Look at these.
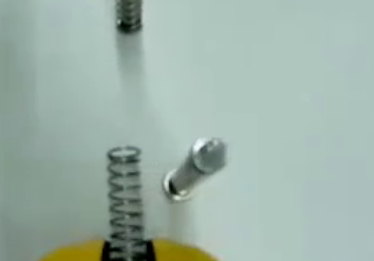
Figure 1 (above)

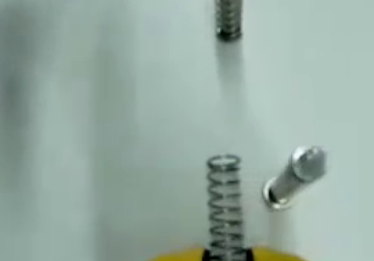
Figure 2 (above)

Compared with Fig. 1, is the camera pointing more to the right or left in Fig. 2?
left
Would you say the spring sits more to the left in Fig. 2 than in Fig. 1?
no
